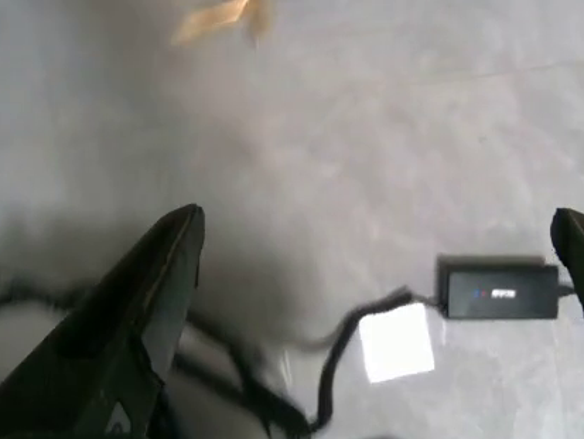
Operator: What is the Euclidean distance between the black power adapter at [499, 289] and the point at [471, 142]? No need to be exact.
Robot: 27 cm.
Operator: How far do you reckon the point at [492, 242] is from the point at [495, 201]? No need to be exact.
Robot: 7 cm.
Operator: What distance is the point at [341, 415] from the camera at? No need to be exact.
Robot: 80 cm.
